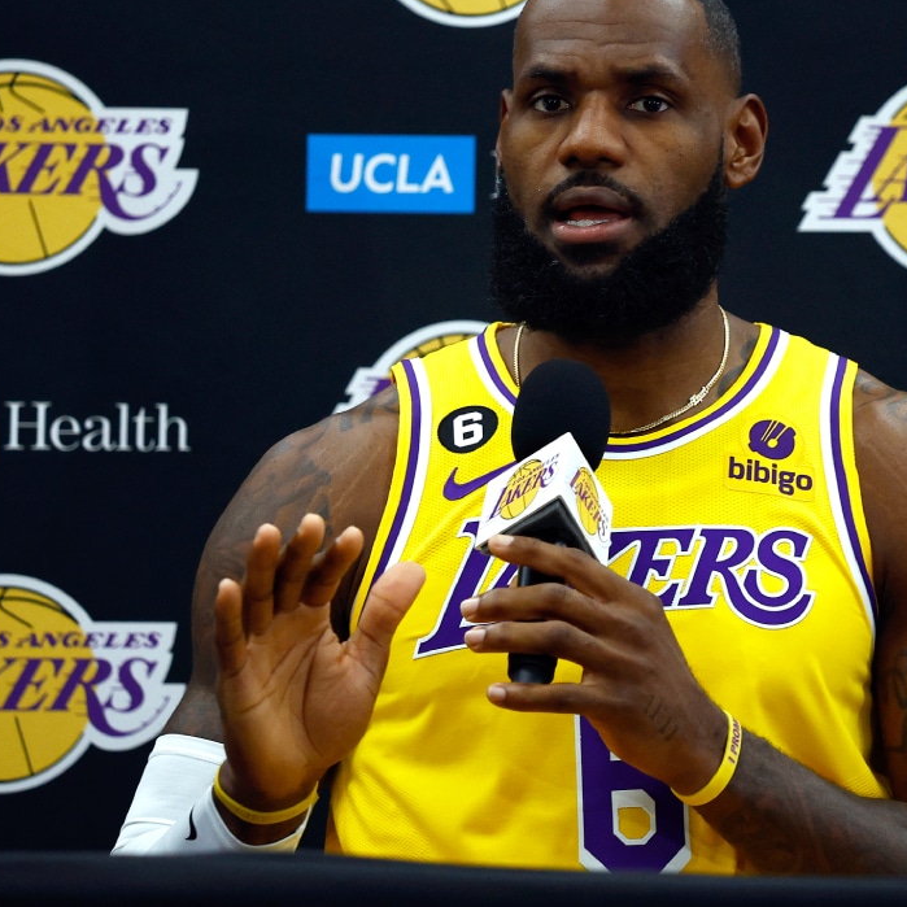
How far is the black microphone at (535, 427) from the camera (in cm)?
590.3
